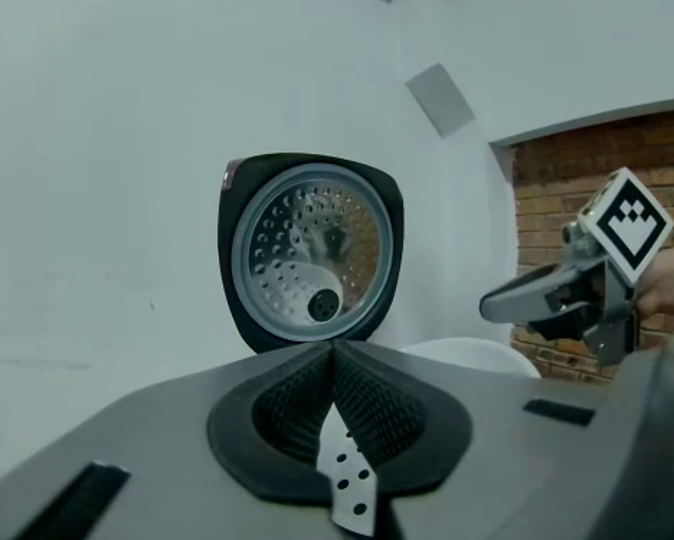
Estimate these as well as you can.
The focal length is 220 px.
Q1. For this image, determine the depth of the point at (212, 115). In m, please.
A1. 0.317 m

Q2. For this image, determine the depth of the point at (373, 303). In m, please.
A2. 0.334 m

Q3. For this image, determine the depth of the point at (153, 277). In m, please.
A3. 0.313 m

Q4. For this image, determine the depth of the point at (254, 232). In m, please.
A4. 0.220 m

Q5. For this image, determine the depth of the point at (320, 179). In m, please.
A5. 0.247 m

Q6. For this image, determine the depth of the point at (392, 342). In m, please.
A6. 0.621 m

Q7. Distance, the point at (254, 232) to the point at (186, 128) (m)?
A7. 0.300 m

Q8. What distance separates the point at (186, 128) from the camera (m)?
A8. 0.299 m

